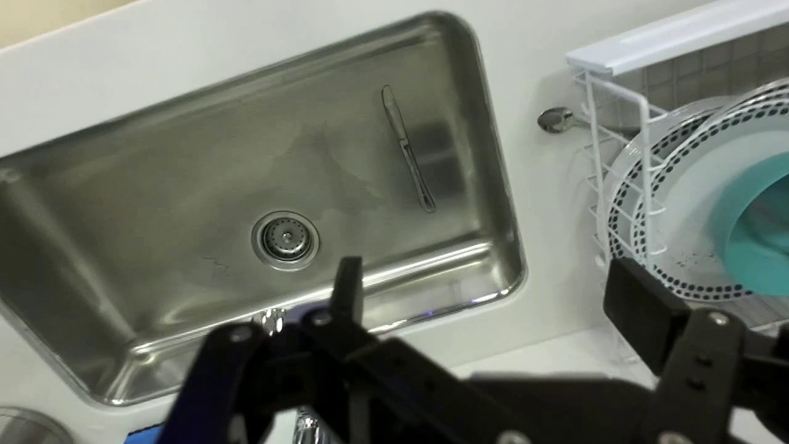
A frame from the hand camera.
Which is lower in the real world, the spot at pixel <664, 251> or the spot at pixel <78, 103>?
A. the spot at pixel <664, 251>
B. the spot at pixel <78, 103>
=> B
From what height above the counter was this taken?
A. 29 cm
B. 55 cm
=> B
